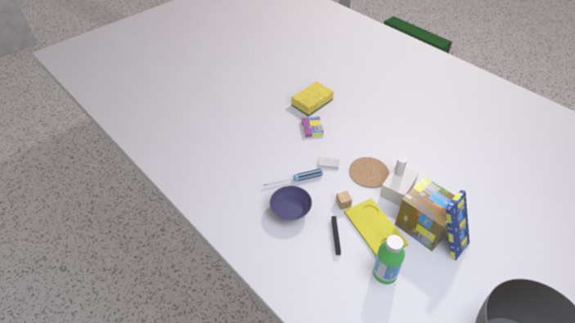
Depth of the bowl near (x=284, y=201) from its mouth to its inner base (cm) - 2.7cm
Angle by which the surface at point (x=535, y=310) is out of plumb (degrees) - 10°
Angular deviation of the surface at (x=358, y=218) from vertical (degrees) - 89°
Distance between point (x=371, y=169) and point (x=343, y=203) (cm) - 14.9cm
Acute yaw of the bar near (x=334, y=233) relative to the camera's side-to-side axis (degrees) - 88°
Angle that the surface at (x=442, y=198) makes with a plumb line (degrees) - 90°
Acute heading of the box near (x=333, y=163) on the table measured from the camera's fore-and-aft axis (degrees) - 80°
